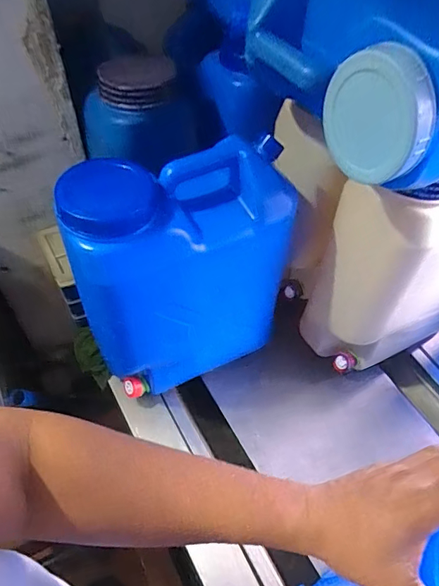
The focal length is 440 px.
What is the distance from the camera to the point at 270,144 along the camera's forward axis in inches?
26.38

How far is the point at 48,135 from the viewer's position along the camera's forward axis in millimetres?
842

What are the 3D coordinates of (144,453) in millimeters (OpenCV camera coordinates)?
(-56, 120, 315)

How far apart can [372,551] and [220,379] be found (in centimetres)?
62.9

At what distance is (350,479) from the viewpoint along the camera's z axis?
0.329 metres

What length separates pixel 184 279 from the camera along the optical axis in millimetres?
626

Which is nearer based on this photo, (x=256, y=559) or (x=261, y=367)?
(x=256, y=559)

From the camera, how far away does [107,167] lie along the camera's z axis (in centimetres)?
61.6

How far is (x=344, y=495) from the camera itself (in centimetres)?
31.3

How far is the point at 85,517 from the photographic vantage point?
29.2 centimetres

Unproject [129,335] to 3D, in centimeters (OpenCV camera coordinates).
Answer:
(-13.7, 6.7, 66.3)

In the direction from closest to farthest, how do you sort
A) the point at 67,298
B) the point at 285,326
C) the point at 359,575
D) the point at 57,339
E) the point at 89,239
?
the point at 359,575 < the point at 89,239 < the point at 67,298 < the point at 285,326 < the point at 57,339

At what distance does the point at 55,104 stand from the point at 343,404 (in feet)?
2.466

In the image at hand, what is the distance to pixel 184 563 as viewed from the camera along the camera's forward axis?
1.231 m

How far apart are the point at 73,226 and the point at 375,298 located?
460 mm

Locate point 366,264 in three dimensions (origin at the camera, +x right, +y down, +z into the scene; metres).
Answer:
(0.218, -0.038, 0.682)

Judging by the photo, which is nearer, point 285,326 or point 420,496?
point 420,496

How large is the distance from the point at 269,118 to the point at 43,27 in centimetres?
38.4

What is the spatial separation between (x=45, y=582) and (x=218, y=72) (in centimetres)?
85.7

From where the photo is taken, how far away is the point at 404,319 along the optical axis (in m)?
0.768

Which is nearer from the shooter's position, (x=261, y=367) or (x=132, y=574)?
(x=261, y=367)

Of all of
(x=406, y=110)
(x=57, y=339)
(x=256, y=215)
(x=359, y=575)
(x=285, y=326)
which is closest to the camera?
(x=359, y=575)

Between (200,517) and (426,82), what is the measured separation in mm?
428
